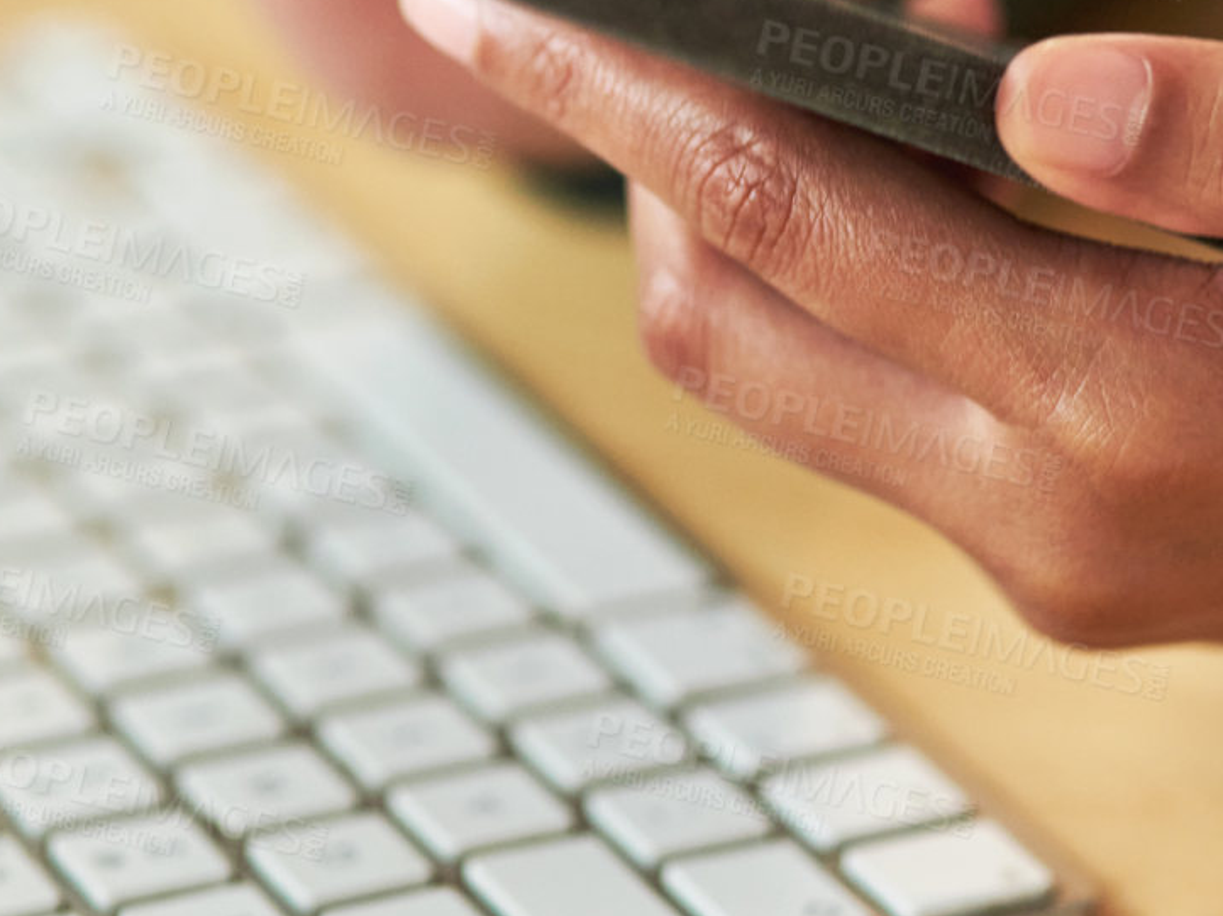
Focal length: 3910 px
Operator: Estimate how far from the lens the keyboard key at (863, 796) is.
A) 29.6 in B) 15.3 in C) 57.2 in
Robot: B
Operator: The spot at pixel (99, 256) — depth?
A) 19.1 in B) 39.7 in
Robot: A
Operator: Depth of the spot at pixel (110, 270) from the viewer?
A) 39.1 in B) 27.3 in C) 19.0 in D) 56.1 in
Robot: C
Operator: The spot at pixel (436, 148) nearer to the lens than the spot at pixel (185, 679)?
A) Yes B) No
Robot: B
